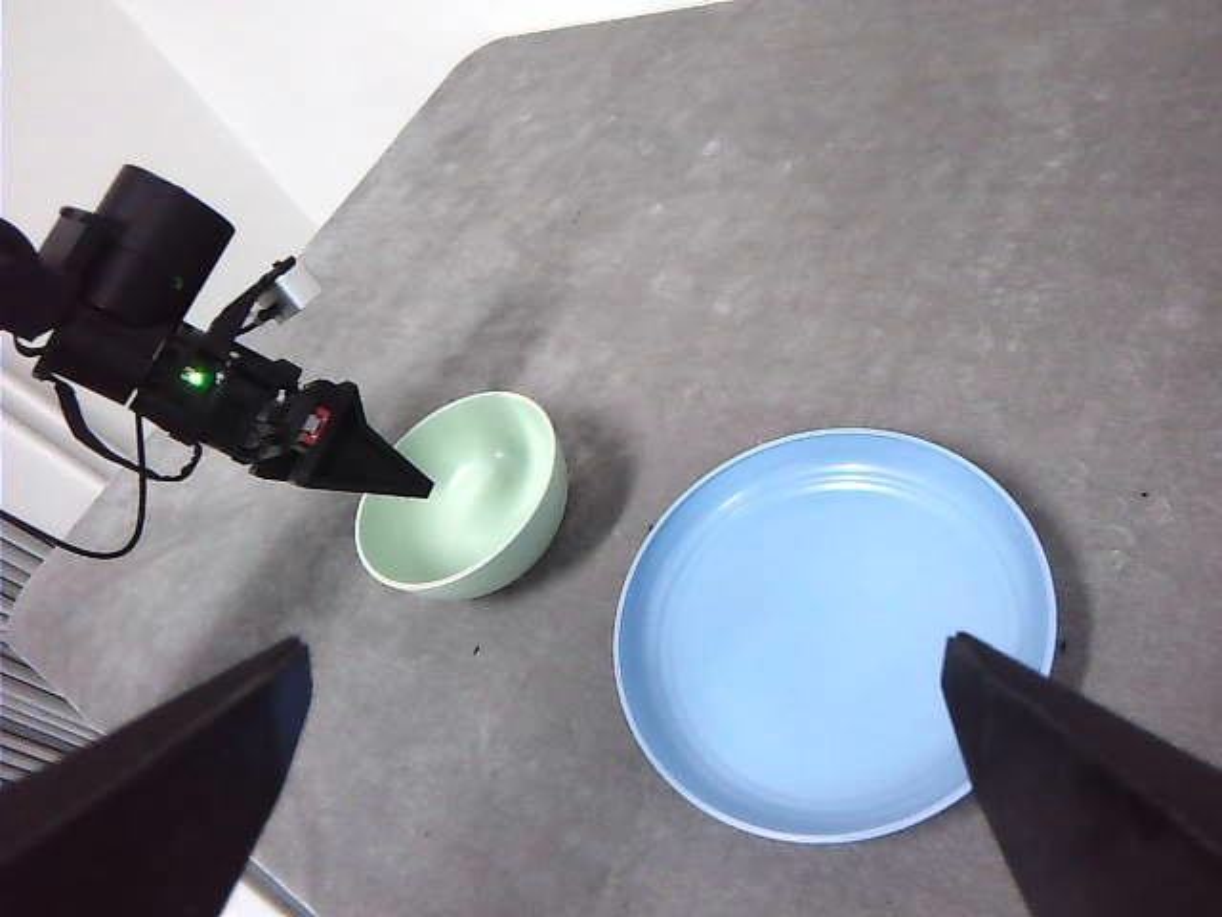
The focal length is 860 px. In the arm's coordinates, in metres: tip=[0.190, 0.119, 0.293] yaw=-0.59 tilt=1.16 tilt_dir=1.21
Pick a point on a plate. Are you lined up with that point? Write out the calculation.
Plate: pixel (841, 631)
Spot straight below the gripper: below the image
Gap right in the image ~ -0.020 m
Gap up in the image ~ 0.149 m
Image right, in the arm's axes = (cos(yaw), sin(yaw)) = (cos(-0.59), sin(-0.59)) = (0.831, -0.556)
Image up, in the arm's axes = (-sin(yaw), cos(yaw)) = (0.556, 0.831)
Move = gap right * image right + gap up * image up = -0.020 * (0.831, -0.556) + 0.149 * (0.556, 0.831) = (0.066, 0.135) m
Goal = tip + move = (0.190, 0.119) + (0.066, 0.135) = (0.256, 0.254) m
Length of the move = sqrt(0.066**2 + 0.135**2) = 0.150 m
Lined up (within 0.02 m)? 0.150 >= 0.02, so no
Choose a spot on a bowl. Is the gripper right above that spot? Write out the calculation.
Bowl: pixel (468, 497)
Spot straight below the gripper: below the image
Gap right in the image ~ -0.232 m
Gap up in the image ~ 0.286 m
Image right, in the arm's axes = (cos(yaw), sin(yaw)) = (cos(-0.59), sin(-0.59)) = (0.831, -0.556)
Image up, in the arm's axes = (-sin(yaw), cos(yaw)) = (0.556, 0.831)
Move = gap right * image right + gap up * image up = -0.232 * (0.831, -0.556) + 0.286 * (0.556, 0.831) = (-0.034, 0.367) m
Goal = tip + move = (0.190, 0.119) + (-0.034, 0.367) = (0.156, 0.486) m
Length of the move = sqrt((-0.034)**2 + 0.367**2) = 0.369 m
Lined up (within 0.02 m)? 0.369 >= 0.02, so no
